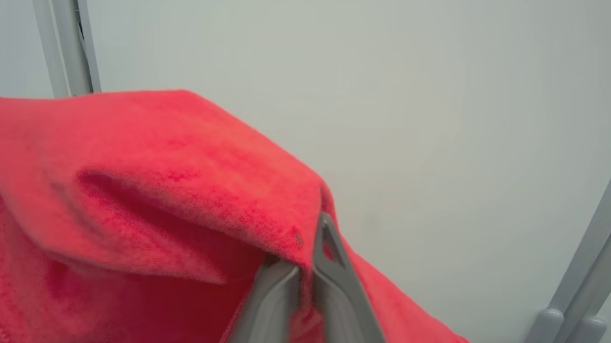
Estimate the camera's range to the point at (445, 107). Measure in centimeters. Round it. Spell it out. Forty-eight centimetres
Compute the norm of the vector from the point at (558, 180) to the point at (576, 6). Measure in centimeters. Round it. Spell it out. Twenty-three centimetres
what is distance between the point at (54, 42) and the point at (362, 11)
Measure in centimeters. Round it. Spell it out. Fifty-two centimetres
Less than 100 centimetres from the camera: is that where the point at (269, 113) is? Yes
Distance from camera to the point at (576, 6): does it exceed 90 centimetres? No
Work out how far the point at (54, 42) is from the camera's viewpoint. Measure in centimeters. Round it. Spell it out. Fifty-four centimetres
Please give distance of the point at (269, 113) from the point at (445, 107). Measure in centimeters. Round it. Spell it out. Twenty-eight centimetres
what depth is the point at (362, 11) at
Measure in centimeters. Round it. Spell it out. Forty-seven centimetres
